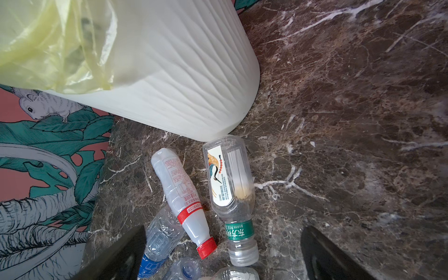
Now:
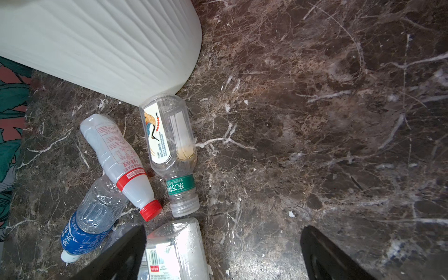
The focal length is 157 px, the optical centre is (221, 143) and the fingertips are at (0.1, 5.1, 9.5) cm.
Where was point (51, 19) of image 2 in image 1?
[149, 87]
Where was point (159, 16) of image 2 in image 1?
[228, 69]
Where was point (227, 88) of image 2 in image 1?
[289, 127]
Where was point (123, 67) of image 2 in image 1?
[193, 114]
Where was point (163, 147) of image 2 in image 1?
[225, 190]
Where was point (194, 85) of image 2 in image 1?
[251, 123]
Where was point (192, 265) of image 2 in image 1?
out of view
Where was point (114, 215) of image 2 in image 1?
[172, 245]
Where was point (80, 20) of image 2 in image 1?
[168, 84]
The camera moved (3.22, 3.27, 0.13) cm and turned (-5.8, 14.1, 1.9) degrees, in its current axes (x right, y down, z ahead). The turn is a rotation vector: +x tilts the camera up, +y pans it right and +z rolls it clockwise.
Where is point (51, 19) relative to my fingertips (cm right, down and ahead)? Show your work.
In image 1: (149, 87)
Lens distortion: small
With the camera's turn undone = (149, 87) rotated by (5.8, -14.1, -1.9) degrees = (87, 60)
Shift in y = 60 − 19 = 41 px
Pixels from centre = 60 − 143 = -83 px
Depth = (focal length × move down − pixels from centre × move ahead) ÷ shift = (157 × 3.27 − (-83) × 0.13) ÷ 41 = (513.39 − (-10.79)) ÷ 41 = 524.18 ÷ 41 = 12.8 cm
Right of the camera ≈ -13.9 cm
Down from the camera ≈ -9.5 cm
From the fingertips = (right, down, depth) − fingertips = (-13.9, -9.5, 12.8) − (0.1, 5.1, 9.5) = (-14.0, -14.6, 3.3) cm
Between the fingers? no
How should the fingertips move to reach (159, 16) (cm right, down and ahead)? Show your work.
In image 1: (228, 69)
Lens distortion: small, but non-square pixels can throw off triangulation
Depth ≈ 19.7 cm
Right of the camera ≈ -7.8 cm
Down from the camera ≈ -14.9 cm
From the fingertips = (right, down, depth) − fingertips = (-7.8, -14.9, 19.7) − (0.1, 5.1, 9.5) = (-7.9, -20.0, 10.2) cm
Between the fingers? no
